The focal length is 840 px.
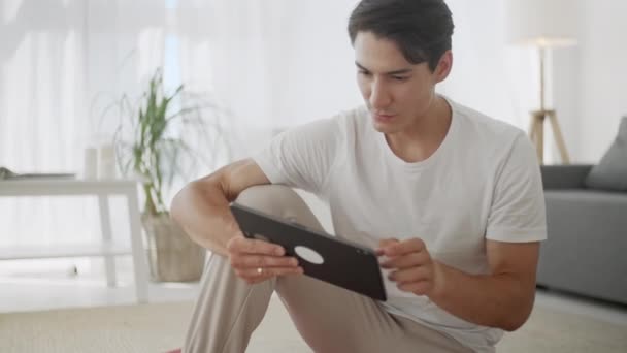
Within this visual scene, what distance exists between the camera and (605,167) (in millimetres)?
3562

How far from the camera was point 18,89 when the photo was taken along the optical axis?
3756 mm

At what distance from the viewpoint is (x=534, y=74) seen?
4980 mm

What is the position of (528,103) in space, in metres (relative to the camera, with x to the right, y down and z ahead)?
(1.27, -0.43, 4.98)

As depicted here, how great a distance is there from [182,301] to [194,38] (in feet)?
4.76

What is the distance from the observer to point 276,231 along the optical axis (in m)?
1.25

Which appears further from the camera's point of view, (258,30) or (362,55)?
(258,30)

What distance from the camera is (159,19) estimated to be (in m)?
4.04

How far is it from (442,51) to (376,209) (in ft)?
1.05

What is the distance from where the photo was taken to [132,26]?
3.98 metres

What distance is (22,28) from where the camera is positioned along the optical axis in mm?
3758

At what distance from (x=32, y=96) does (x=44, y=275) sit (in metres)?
0.83

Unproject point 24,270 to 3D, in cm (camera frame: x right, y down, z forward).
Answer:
(-136, 44, 397)

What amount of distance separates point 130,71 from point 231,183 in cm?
240

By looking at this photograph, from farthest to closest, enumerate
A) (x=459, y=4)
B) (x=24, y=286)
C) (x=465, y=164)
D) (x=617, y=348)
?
(x=459, y=4) > (x=24, y=286) > (x=617, y=348) > (x=465, y=164)

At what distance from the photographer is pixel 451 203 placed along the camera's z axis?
1539 millimetres

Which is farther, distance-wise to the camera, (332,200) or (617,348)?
(617,348)

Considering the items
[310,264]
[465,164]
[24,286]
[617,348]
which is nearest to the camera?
[310,264]

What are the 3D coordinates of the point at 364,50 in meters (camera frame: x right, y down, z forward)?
(0.09, -0.22, 1.47)

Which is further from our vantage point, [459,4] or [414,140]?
[459,4]

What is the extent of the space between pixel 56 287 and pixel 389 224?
2428mm

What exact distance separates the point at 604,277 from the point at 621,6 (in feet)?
6.46

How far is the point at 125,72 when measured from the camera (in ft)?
12.9
